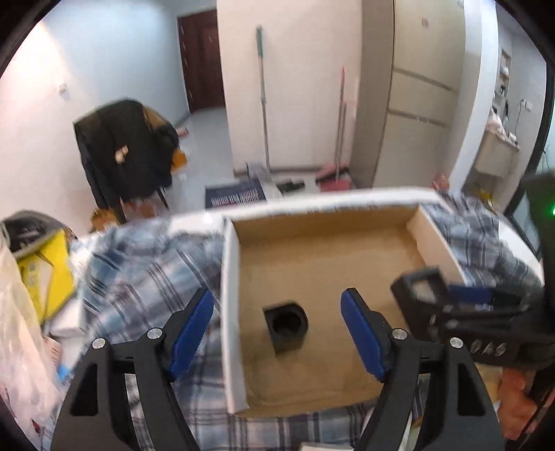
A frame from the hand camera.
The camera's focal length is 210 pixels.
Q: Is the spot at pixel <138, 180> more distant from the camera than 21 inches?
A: yes
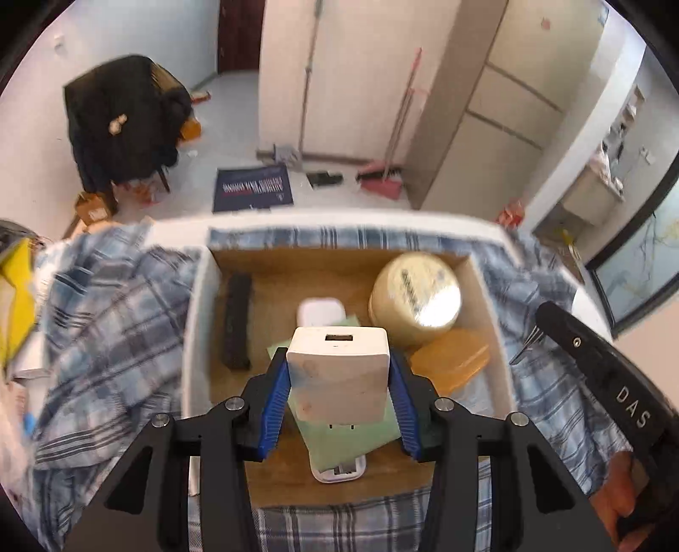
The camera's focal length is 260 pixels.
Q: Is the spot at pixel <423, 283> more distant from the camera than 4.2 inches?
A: yes
